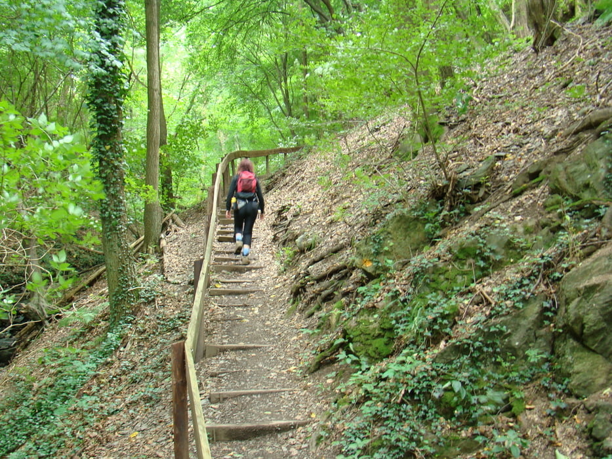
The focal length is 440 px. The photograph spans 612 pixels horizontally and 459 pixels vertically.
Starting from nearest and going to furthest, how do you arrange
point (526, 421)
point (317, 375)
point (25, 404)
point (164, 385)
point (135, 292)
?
1. point (526, 421)
2. point (317, 375)
3. point (164, 385)
4. point (25, 404)
5. point (135, 292)

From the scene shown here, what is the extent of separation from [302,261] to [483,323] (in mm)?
4637

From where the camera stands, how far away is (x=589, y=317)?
11.4ft

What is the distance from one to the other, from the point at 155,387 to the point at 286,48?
6.14 m

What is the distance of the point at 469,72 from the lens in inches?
223

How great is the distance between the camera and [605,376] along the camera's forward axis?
3207mm

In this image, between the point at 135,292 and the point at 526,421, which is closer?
the point at 526,421

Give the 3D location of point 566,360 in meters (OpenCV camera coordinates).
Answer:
(2.10, 1.05, 3.50)

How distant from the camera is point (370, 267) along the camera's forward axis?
6.21 metres

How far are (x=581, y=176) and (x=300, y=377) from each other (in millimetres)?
3954

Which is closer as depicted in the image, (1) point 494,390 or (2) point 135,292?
(1) point 494,390

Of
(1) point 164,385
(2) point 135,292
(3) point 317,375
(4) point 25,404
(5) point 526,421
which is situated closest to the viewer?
(5) point 526,421

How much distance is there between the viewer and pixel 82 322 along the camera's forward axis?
10.6 meters

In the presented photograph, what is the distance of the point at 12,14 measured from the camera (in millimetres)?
6113

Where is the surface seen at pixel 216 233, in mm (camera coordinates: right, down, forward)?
(-2300, 93, 11219)

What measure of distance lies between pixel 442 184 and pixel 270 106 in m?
18.6

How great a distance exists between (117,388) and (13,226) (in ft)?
9.70

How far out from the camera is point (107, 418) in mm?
6172

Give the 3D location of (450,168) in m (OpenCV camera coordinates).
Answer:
(2.11, -0.88, 6.33)

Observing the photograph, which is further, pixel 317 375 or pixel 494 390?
pixel 317 375

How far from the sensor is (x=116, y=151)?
8.94m

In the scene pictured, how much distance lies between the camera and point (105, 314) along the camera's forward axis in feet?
33.8

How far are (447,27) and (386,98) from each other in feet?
3.98
